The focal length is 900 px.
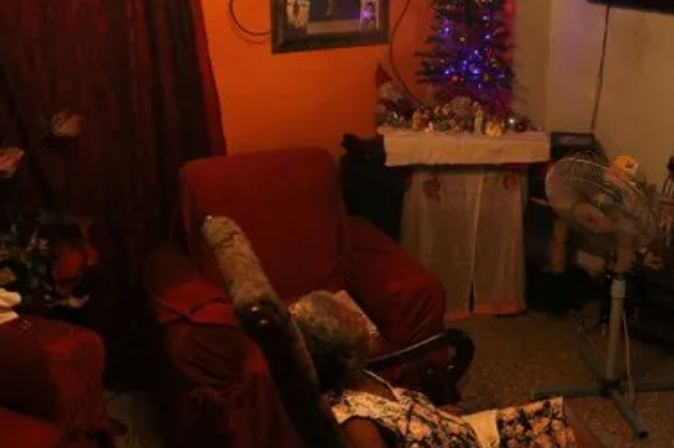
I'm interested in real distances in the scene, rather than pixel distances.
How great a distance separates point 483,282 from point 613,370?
0.85 m

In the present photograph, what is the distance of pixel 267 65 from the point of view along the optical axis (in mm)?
3802

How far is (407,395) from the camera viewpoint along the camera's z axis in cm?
231

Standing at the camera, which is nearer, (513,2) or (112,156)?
(112,156)

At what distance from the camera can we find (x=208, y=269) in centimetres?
325

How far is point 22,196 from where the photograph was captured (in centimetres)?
324

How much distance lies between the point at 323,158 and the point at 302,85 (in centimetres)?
47

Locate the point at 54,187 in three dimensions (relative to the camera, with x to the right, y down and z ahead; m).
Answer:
(-0.98, -0.13, 3.27)

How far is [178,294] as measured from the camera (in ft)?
10.0

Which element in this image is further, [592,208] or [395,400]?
[592,208]

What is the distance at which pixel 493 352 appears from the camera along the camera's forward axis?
12.2ft

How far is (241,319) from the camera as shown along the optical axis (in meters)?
1.92

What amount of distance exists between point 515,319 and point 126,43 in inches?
79.0

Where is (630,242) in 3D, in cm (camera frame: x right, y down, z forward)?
(100, 7, 301)

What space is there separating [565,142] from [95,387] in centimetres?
228

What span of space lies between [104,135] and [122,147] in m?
0.08

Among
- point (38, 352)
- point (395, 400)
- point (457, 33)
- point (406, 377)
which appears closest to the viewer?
point (395, 400)

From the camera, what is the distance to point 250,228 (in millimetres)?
3381

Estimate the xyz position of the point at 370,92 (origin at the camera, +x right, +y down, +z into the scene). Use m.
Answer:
(0.15, -0.60, 4.14)

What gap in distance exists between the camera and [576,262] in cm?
439

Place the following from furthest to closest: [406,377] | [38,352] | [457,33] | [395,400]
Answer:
[457,33] > [406,377] > [38,352] > [395,400]

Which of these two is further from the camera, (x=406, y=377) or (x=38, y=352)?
(x=406, y=377)

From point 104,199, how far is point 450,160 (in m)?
1.38
